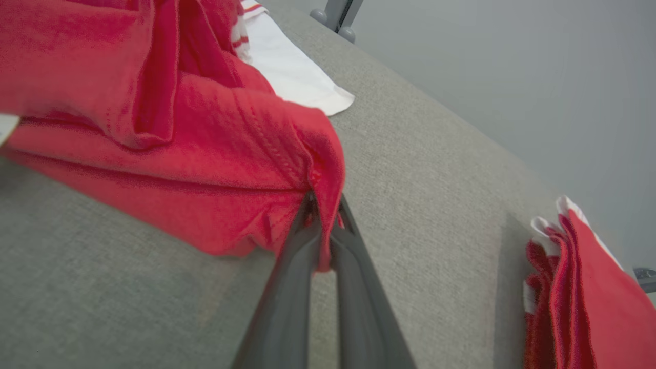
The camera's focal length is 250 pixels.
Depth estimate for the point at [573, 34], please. 38.6 centimeters
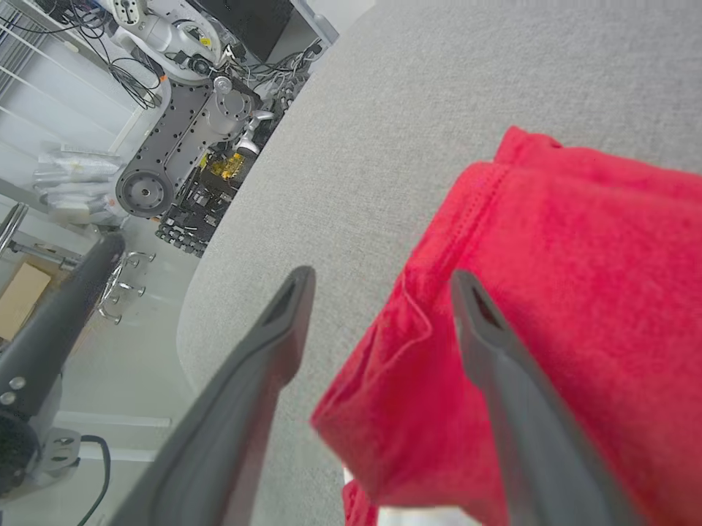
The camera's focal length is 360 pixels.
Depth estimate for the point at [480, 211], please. 14.3 centimeters
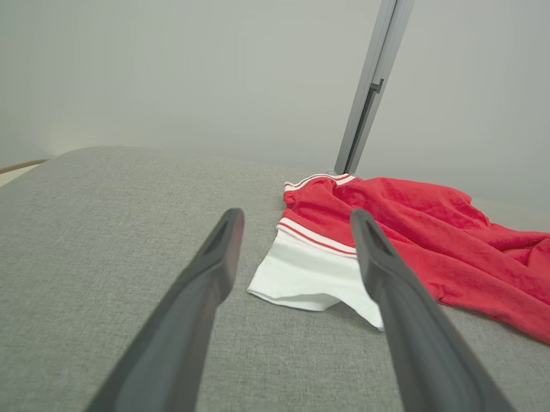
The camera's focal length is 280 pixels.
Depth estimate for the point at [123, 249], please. 27.0 centimeters
